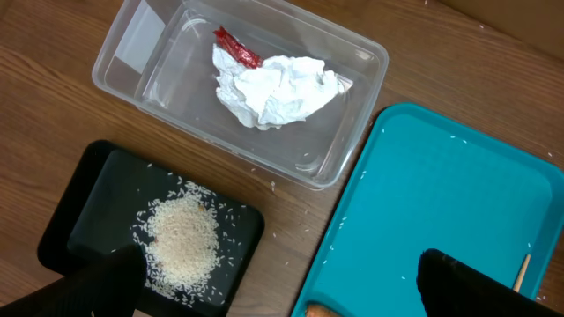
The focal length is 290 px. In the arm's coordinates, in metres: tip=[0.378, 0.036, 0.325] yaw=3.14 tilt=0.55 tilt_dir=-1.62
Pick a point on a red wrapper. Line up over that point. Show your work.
Red wrapper: pixel (243, 55)
Spot straight below the gripper: (275, 201)
Offset right in the picture: about -0.046 m
Offset up in the picture: about 0.201 m
Picture right, in the arm's axes = (cos(yaw), sin(yaw)) = (cos(3.14), sin(3.14)) = (-1.000, 0.002)
Picture up, in the arm's axes = (-sin(yaw), cos(yaw)) = (-0.002, -1.000)
Move = offset right * picture right + offset up * picture up = -0.046 * (-1.000, 0.002) + 0.201 * (-0.002, -1.000) = (0.046, -0.201) m
Goal = tip + move = (0.378, 0.036) + (0.046, -0.201) = (0.424, -0.165) m
Distance to move = sqrt(0.046^2 + (-0.201)^2) = 0.206 m
Lined up before moving (within 0.02 m)? 0.206 >= 0.02, so no
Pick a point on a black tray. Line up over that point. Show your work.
Black tray: pixel (116, 183)
Spot straight below the gripper: (275, 201)
Offset right in the picture: about -0.237 m
Offset up in the picture: about 0.025 m
Picture right, in the arm's axes = (cos(yaw), sin(yaw)) = (cos(3.14), sin(3.14)) = (-1.000, 0.002)
Picture up, in the arm's axes = (-sin(yaw), cos(yaw)) = (-0.002, -1.000)
Move = offset right * picture right + offset up * picture up = -0.237 * (-1.000, 0.002) + 0.025 * (-0.002, -1.000) = (0.237, -0.025) m
Goal = tip + move = (0.378, 0.036) + (0.237, -0.025) = (0.615, 0.011) m
Distance to move = sqrt(0.237^2 + (-0.025)^2) = 0.238 m
Lined up before moving (within 0.02 m)? 0.238 >= 0.02, so no
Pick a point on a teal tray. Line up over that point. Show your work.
Teal tray: pixel (449, 192)
Spot straight below the gripper: (275, 201)
Offset right in the picture: about 0.258 m
Offset up in the picture: about 0.016 m
Picture right, in the arm's axes = (cos(yaw), sin(yaw)) = (cos(3.14), sin(3.14)) = (-1.000, 0.002)
Picture up, in the arm's axes = (-sin(yaw), cos(yaw)) = (-0.002, -1.000)
Move = offset right * picture right + offset up * picture up = 0.258 * (-1.000, 0.002) + 0.016 * (-0.002, -1.000) = (-0.258, -0.015) m
Goal = tip + move = (0.378, 0.036) + (-0.258, -0.015) = (0.120, 0.021) m
Distance to move = sqrt((-0.258)^2 + (-0.015)^2) = 0.258 m
Lined up before moving (within 0.02 m)? 0.258 >= 0.02, so no
